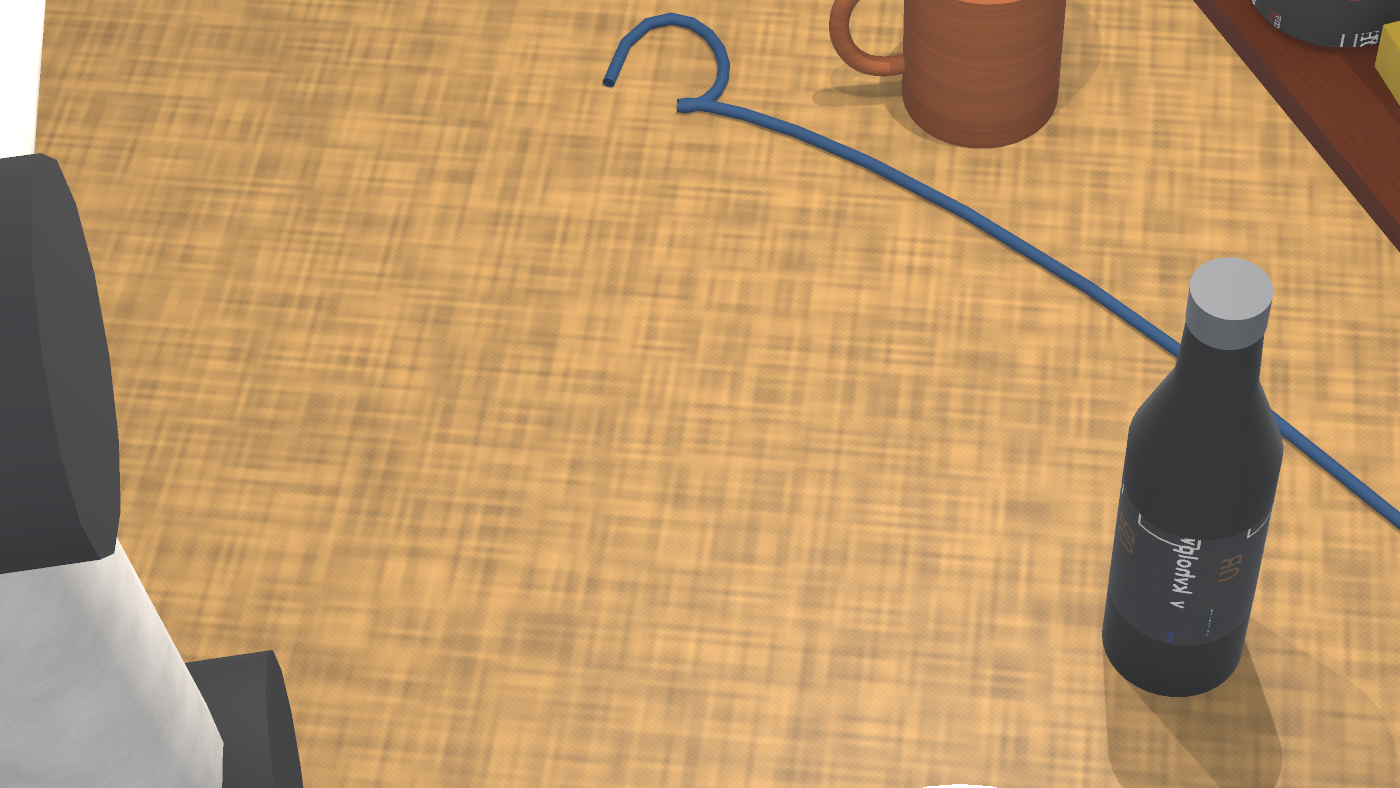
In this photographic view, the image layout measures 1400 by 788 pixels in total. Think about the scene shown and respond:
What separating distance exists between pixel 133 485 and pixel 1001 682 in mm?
403

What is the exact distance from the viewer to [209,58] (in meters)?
1.43

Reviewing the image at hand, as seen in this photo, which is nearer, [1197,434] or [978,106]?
[1197,434]

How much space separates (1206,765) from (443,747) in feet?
1.04

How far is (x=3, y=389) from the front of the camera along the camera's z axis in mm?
632

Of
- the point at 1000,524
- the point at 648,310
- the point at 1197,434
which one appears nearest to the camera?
the point at 1197,434

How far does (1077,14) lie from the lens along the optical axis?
1422 mm

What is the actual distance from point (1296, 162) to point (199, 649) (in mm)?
575

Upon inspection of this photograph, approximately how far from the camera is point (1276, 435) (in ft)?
3.50

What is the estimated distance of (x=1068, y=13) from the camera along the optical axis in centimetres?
142.2

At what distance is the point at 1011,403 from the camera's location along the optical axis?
126.8 centimetres

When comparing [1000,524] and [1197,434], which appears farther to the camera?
[1000,524]

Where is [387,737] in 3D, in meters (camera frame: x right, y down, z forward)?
(-0.132, 0.145, 1.172)

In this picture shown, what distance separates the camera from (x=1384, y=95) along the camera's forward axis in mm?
1357

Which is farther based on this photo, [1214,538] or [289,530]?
[289,530]

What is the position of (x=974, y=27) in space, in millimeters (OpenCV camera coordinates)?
(129, -172, 1302)

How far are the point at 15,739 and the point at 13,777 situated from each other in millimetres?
39

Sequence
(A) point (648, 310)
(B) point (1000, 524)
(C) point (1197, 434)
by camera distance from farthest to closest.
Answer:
(A) point (648, 310) → (B) point (1000, 524) → (C) point (1197, 434)

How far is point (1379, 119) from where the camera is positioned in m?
1.35

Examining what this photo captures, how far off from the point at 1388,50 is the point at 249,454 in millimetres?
581

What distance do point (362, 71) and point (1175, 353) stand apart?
44.1cm

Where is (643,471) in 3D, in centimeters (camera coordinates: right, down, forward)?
(-2.6, 3.5, 125.3)

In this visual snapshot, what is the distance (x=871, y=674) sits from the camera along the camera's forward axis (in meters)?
1.18
